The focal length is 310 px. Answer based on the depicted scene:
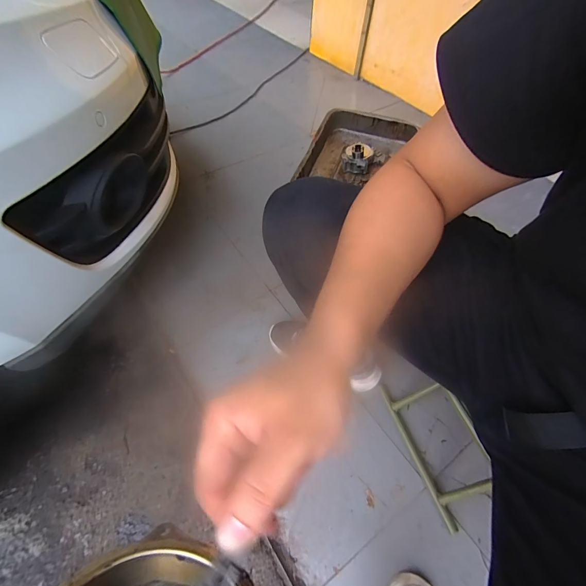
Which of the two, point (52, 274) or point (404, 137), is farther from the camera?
point (404, 137)

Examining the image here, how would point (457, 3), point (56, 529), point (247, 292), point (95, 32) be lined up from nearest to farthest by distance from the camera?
point (95, 32) → point (56, 529) → point (247, 292) → point (457, 3)

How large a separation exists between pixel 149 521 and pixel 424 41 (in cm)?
180.5

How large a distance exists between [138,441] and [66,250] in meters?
0.496

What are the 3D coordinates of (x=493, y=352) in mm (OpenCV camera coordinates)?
(230, 69, 361)

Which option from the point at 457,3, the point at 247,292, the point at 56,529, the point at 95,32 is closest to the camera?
the point at 95,32

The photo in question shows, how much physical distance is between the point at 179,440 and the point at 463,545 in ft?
2.036

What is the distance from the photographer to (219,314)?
2.963ft

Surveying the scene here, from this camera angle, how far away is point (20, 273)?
1.296 ft

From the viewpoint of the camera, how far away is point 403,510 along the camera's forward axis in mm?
647

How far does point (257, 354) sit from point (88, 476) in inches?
17.68

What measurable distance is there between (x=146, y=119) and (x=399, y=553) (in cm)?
97.5

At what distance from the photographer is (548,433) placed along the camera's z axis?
28.3cm

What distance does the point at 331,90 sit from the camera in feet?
5.280

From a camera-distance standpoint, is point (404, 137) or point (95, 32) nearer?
point (95, 32)

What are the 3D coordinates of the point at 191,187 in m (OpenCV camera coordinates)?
(-0.374, -0.387, 1.153)

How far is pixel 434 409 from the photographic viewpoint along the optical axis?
0.737m

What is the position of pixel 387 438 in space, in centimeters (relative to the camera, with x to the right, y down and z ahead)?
(21.4, 33.1, 71.1)

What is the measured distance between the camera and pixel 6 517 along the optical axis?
2.099ft

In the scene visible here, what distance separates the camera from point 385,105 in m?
1.485

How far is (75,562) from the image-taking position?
60.2cm

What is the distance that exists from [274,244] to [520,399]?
0.325 m

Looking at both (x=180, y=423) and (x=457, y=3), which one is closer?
(x=180, y=423)
